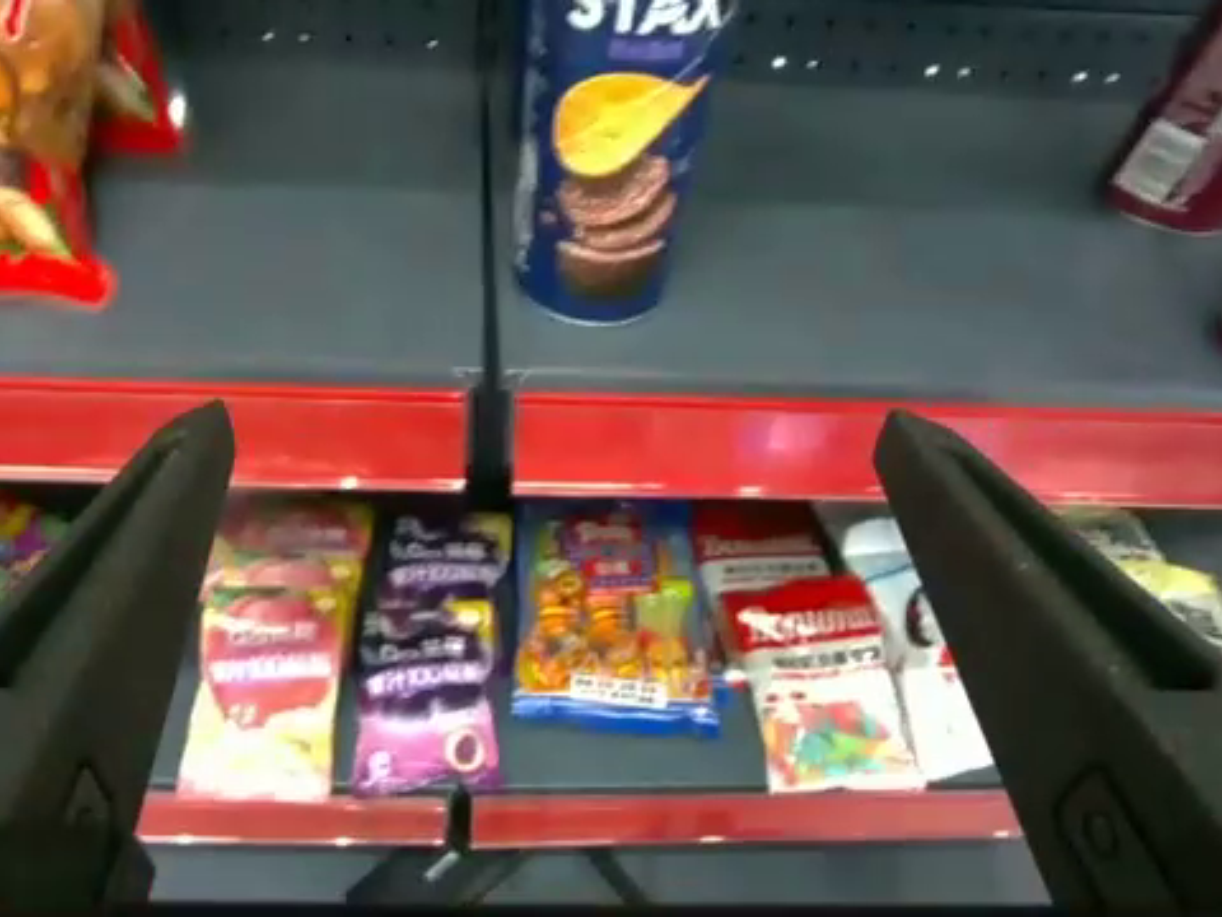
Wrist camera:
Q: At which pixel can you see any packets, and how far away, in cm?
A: 446,666, 67.8 centimeters
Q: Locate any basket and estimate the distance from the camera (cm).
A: I'd need a view that shows the basket, and this one doesn't.
